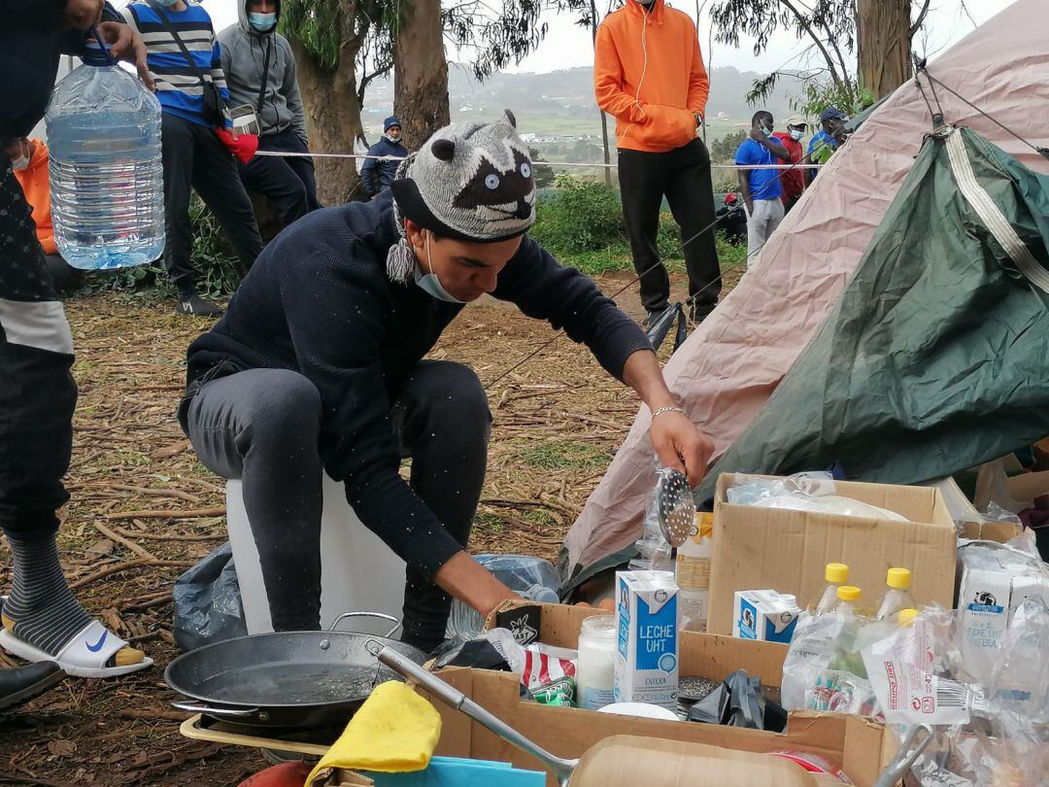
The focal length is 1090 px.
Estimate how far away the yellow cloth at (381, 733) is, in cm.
122.1
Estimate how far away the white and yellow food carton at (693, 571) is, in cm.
205.1
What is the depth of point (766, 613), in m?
1.734
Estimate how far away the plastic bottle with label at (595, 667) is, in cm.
163.1
